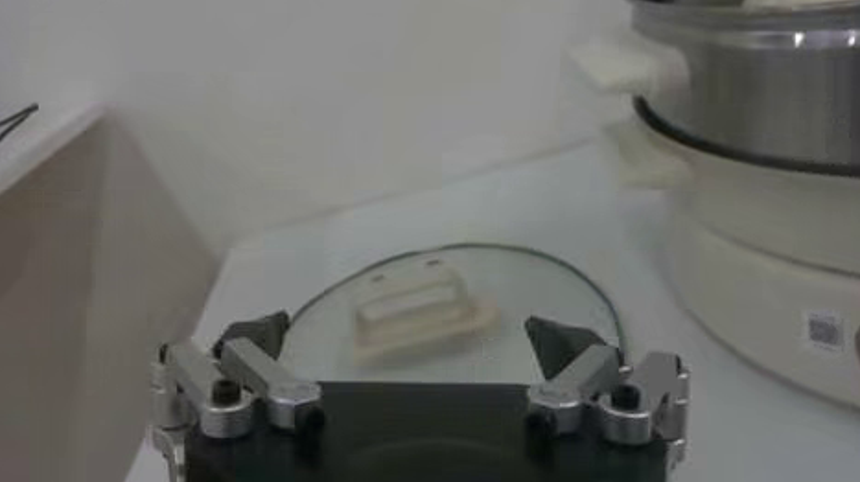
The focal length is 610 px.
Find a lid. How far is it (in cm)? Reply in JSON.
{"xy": [422, 319], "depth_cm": 41.5}
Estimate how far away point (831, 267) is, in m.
0.279
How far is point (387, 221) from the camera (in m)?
0.647
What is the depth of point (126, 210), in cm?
71.0
